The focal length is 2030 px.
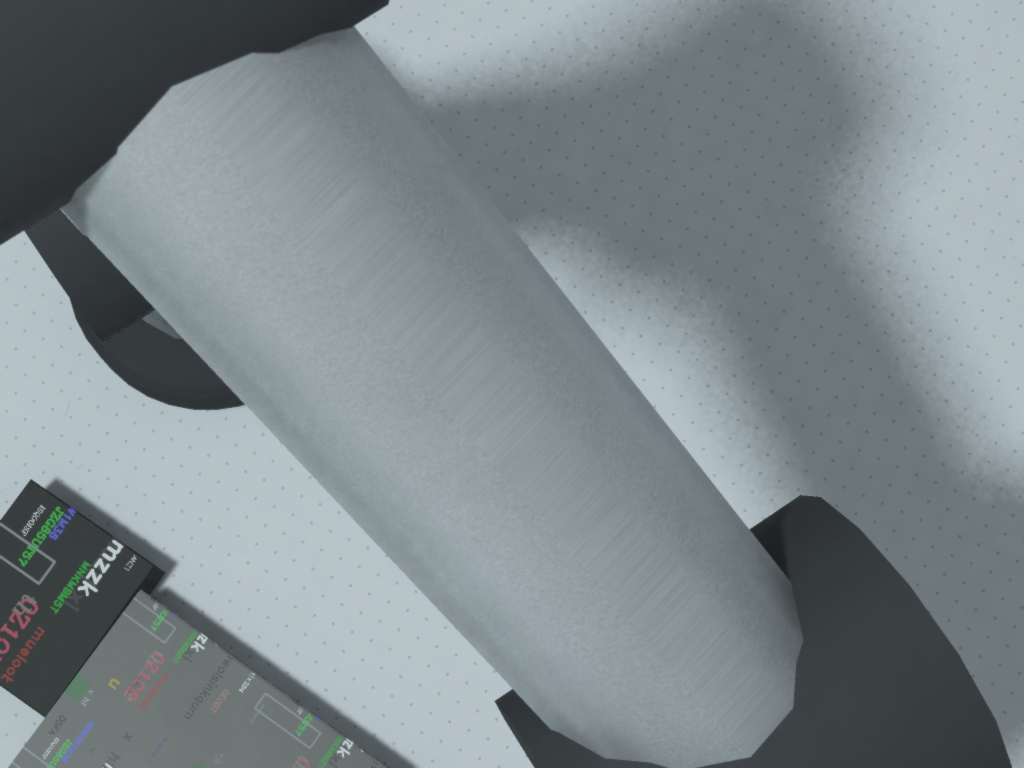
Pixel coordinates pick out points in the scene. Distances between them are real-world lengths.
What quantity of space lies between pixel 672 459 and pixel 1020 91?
1.850ft

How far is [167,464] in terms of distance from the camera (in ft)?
3.101

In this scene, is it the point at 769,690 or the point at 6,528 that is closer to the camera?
the point at 769,690

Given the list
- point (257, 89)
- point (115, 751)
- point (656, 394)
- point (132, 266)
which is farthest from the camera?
point (656, 394)

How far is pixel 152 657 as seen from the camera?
896 mm

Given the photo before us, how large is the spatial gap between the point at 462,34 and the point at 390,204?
585 millimetres

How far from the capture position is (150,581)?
0.917 meters

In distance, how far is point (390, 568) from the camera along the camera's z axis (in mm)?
935

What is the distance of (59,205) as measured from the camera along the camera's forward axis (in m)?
0.412

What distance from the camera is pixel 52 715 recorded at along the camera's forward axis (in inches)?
35.05

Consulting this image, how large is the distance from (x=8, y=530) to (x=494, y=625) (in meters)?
0.485

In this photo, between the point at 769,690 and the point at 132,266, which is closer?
the point at 132,266

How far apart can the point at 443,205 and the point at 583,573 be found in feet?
0.310

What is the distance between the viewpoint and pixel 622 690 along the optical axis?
488 millimetres

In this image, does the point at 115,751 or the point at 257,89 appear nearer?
the point at 257,89

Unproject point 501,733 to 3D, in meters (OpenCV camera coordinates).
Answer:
(-0.005, 0.158, 0.920)

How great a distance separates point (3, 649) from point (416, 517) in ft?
1.625

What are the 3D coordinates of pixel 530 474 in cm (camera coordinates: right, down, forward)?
(0.4, 2.0, 45.2)

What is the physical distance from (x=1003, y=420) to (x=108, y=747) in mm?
435

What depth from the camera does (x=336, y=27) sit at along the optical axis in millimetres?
413

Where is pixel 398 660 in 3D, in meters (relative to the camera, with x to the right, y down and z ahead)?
(-0.052, 0.126, 0.926)

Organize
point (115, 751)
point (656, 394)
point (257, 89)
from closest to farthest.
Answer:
point (257, 89)
point (115, 751)
point (656, 394)

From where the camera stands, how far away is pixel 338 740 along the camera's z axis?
34.97 inches
